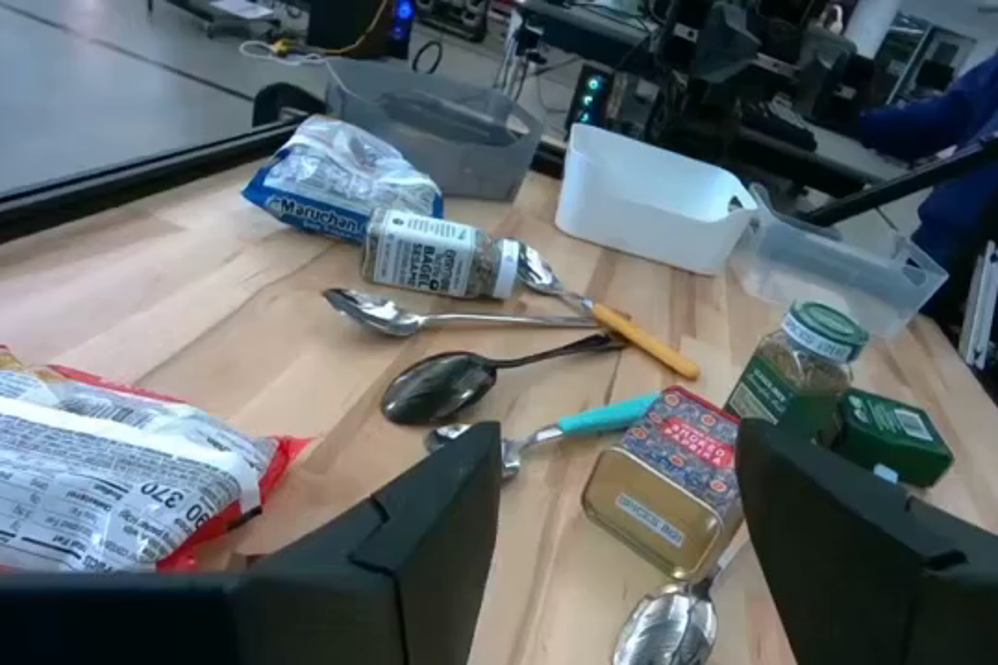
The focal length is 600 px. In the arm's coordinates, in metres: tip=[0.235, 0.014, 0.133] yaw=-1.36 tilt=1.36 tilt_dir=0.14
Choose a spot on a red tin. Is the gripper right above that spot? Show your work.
Red tin: pixel (669, 475)
Where the gripper would land: below the picture
Offset right in the picture ≈ 0.070 m
Offset up in the picture ≈ 0.117 m
Picture right, in the arm's axes = (cos(yaw), sin(yaw)) = (cos(-1.36), sin(-1.36)) = (0.209, -0.978)
Picture up, in the arm's axes = (-sin(yaw), cos(yaw)) = (0.978, 0.209)
Move = offset right × picture right + offset up × picture up = 0.070 × (0.209, -0.978) + 0.117 × (0.978, 0.209) = (0.129, -0.044) m
Target = tip + move = (0.235, 0.014) + (0.129, -0.044) = (0.364, -0.030) m
Length of the move = √(0.129² + (-0.044)²) = 0.136 m
Lined up (within 0.02 m)? 0.136 ≥ 0.02, so no
